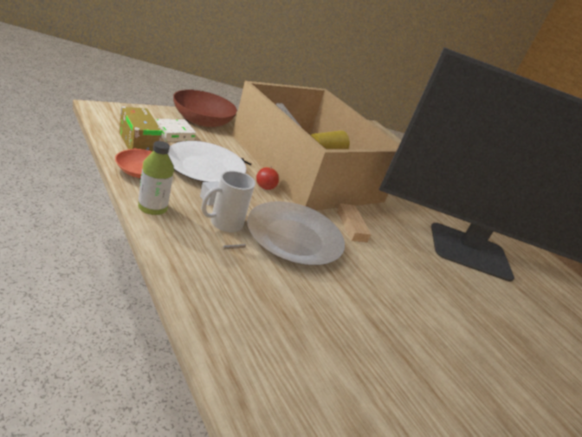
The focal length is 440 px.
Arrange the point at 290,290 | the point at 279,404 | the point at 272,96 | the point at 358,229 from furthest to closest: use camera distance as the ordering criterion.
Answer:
the point at 272,96, the point at 358,229, the point at 290,290, the point at 279,404

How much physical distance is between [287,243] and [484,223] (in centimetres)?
53.5

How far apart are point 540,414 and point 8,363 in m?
1.361

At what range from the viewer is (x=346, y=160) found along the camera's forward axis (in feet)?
3.523

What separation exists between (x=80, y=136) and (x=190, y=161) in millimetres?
1567

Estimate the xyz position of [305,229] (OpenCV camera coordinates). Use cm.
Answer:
(3.4, 2.5, 103.6)

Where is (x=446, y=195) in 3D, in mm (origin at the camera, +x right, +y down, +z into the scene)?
(396, -59, 1111)

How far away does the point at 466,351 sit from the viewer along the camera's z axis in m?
0.854

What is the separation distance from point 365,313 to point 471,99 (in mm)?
539

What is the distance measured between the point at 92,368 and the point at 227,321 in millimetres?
829

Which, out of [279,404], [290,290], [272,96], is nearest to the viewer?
[279,404]

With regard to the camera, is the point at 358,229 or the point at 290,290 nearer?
the point at 290,290

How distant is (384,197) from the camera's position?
126.3 centimetres

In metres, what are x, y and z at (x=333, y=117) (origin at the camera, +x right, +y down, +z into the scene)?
(0.136, -0.320, 1.399)

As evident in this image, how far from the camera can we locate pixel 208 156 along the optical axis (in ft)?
3.893

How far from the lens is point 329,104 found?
55.49 inches

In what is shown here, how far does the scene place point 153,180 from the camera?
88.0 cm

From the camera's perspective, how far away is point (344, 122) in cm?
136.4

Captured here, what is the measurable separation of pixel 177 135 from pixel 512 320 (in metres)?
0.950

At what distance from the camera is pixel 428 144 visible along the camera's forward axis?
1054 mm

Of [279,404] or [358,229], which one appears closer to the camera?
[279,404]

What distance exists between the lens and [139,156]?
106.9 centimetres
